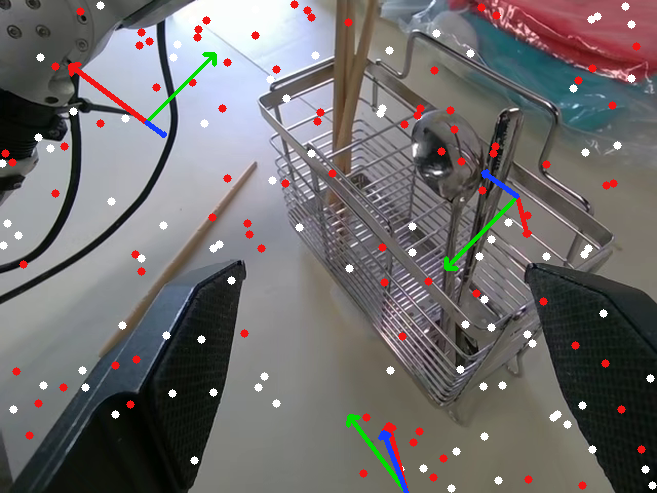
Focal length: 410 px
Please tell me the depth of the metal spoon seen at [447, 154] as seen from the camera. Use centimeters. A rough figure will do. 20
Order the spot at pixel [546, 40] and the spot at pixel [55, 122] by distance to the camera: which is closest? spot at pixel [55, 122]
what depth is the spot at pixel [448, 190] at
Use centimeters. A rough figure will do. 21
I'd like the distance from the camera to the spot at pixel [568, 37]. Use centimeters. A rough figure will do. 41
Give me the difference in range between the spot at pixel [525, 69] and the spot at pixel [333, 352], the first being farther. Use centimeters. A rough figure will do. 12
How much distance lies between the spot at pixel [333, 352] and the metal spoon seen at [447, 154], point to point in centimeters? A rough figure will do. 18
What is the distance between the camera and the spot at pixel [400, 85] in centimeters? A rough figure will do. 27
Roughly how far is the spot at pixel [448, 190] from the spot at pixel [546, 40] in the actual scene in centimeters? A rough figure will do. 33
